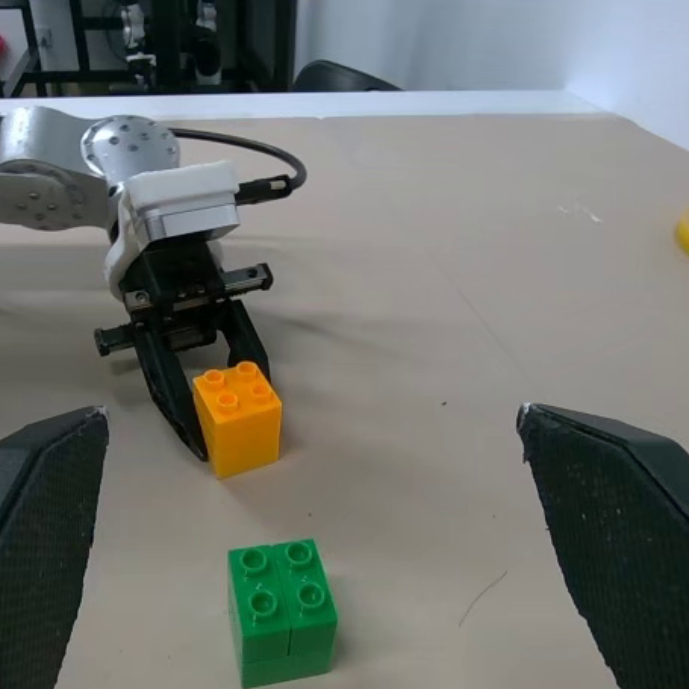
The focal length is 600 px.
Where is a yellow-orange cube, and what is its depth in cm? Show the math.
Position in the image: (236, 402)
Edges: (229, 368), (254, 466)
Size in the image = √((254 - 229)² + (466 - 368)²) = 101 px
Physical size ≈ 4.8 cm
Depth = focal length × physical size / size in the image = 600 × 4.8 / 101 = 28.5 cm
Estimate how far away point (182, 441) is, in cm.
29.8
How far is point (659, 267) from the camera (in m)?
0.47
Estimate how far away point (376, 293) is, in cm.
41.6
